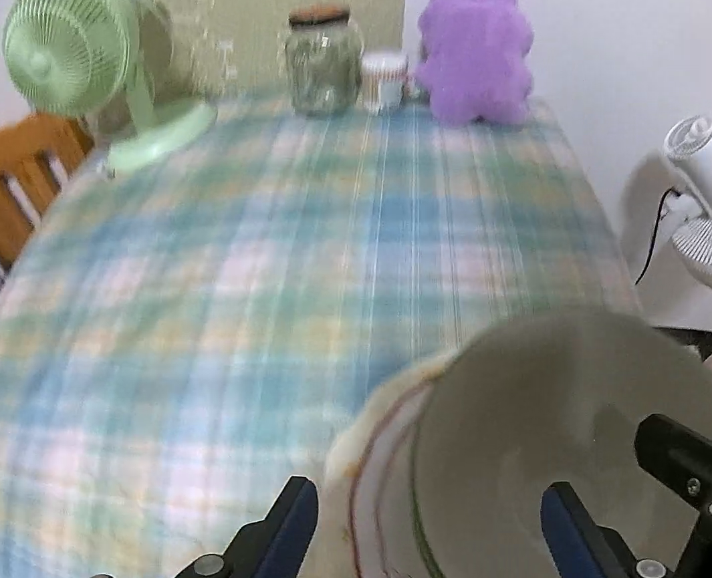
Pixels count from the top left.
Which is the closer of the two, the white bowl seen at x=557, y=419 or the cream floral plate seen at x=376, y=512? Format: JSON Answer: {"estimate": "white bowl"}
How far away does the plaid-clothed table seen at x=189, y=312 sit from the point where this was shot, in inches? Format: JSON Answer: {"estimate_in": 12.6}
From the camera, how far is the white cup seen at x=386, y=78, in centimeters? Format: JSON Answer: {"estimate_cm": 46.4}
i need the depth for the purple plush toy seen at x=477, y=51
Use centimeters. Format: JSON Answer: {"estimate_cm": 41.8}
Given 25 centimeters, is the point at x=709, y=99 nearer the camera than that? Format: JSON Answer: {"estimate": false}
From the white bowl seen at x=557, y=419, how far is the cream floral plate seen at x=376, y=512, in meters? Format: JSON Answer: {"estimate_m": 0.094}
